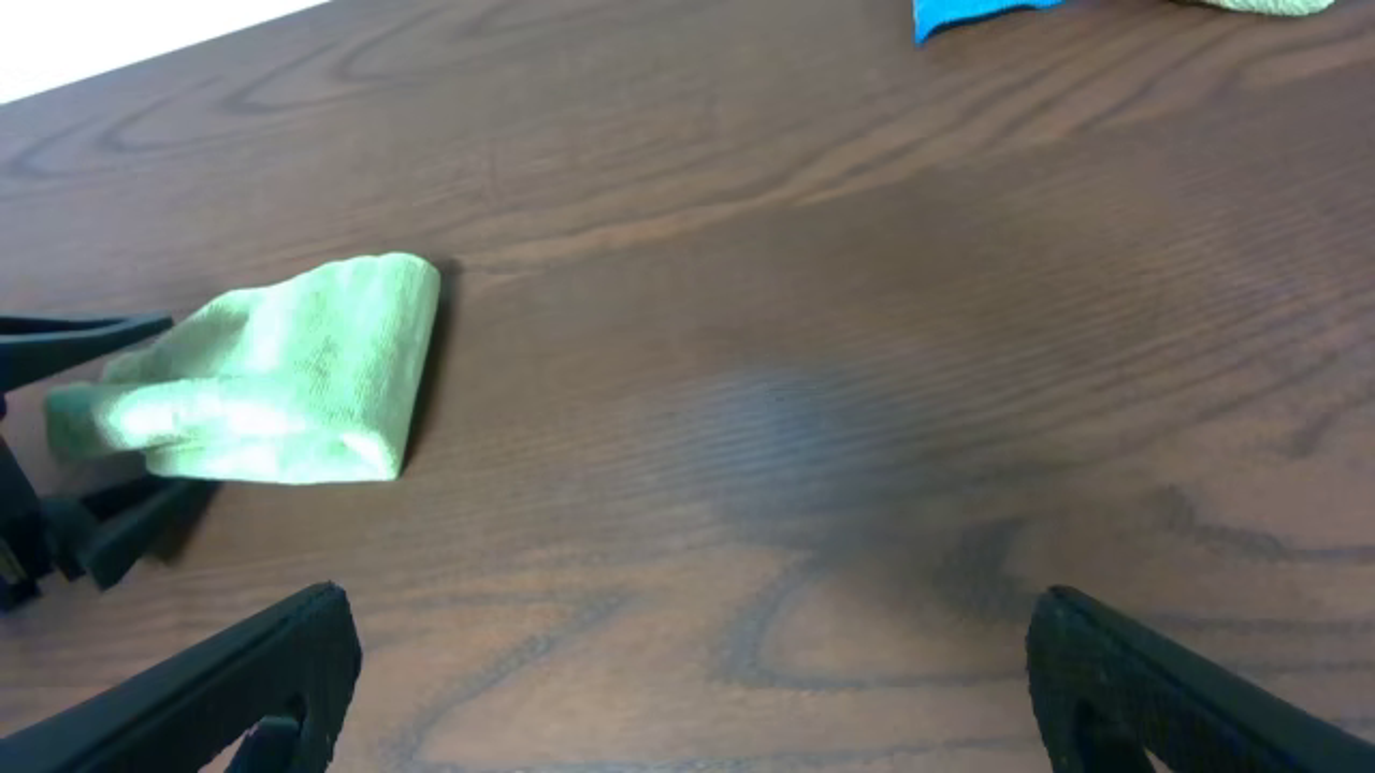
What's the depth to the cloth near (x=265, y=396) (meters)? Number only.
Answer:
0.314
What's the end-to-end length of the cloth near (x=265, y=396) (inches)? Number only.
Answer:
6.6
